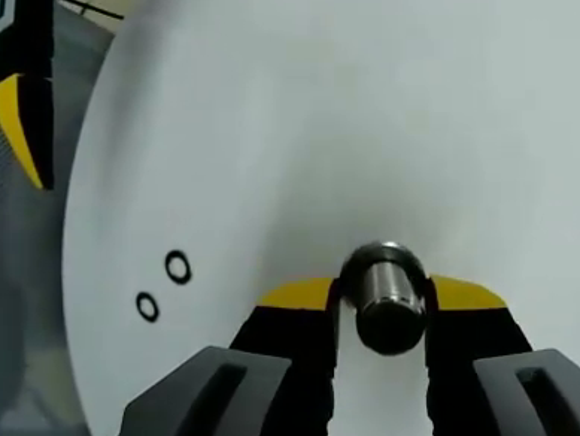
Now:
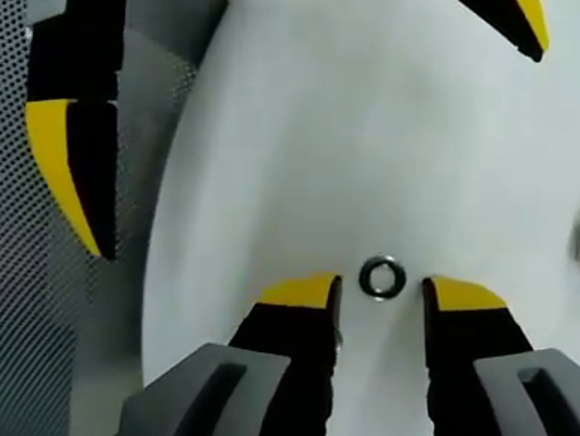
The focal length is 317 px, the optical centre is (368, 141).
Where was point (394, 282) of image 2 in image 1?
[186, 271]
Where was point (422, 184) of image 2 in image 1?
[205, 195]
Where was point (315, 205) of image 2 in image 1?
[141, 204]
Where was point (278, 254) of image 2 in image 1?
[123, 238]
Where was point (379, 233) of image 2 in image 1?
[176, 231]
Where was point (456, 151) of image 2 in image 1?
[233, 169]
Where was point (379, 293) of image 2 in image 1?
[177, 277]
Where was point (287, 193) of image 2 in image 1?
[127, 194]
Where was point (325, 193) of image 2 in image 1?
[147, 196]
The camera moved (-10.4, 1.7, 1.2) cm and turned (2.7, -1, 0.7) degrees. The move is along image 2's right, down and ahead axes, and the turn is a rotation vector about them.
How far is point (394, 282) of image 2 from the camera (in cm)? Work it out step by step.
Match in image 1: (186, 271)
Lens distortion: too large to triangulate
Estimated depth ≈ 12.3 cm
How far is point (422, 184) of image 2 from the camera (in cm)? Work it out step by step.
Match in image 1: (205, 195)
Lens distortion: too large to triangulate
Estimated depth ≈ 13.3 cm
